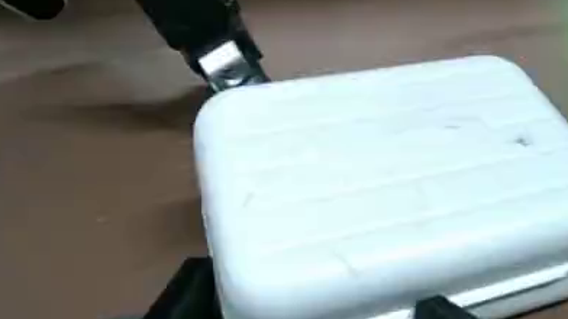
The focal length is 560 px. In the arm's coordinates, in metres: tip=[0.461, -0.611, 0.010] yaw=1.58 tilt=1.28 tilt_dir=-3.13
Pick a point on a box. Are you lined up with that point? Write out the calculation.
Box: at (396, 180)
Going straight down, the gripper lands at: (324, 281)
Gap right in the picture ≈ 0.019 m
Gap up in the picture ≈ -0.002 m
Picture right, in the arm's axes = (cos(yaw), sin(yaw)) = (cos(1.58), sin(1.58)) = (-0.009, 1.000)
Picture up, in the arm's axes = (-sin(yaw), cos(yaw)) = (-1.000, -0.009)
Move = gap right * picture right + gap up * picture up = 0.019 * (-0.009, 1.000) + (-0.002) * (-1.000, -0.009) = (0.002, 0.019) m
Goal = tip + move = (0.461, -0.611) + (0.002, 0.019) = (0.463, -0.592) m
Length of the move = sqrt(0.002^2 + 0.019^2) = 0.019 m
Lined up (within 0.02 m)? 0.019 < 0.02, so yes
